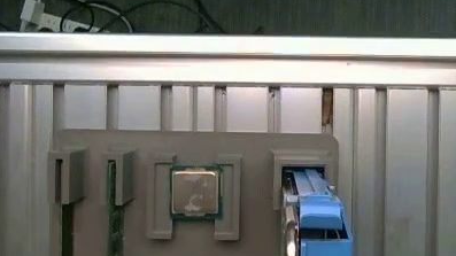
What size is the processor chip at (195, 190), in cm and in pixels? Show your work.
Physical size: about 3.5 cm
Endpoints: (195, 168), (195, 217)
Size in the image = 217 - 168 = 49 px
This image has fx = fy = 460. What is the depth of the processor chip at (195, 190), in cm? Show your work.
Distance from the camera = focal length * physical size / size in the image = 460 * 3.5 / 49 = 32.9 cm
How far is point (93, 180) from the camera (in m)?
0.323
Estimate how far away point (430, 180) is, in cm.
34.1
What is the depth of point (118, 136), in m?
0.325
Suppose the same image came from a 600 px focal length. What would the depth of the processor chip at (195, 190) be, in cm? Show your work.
Distance from the camera = focal length * physical size / size in the image = 600 * 3.5 / 49 = 42.9 cm
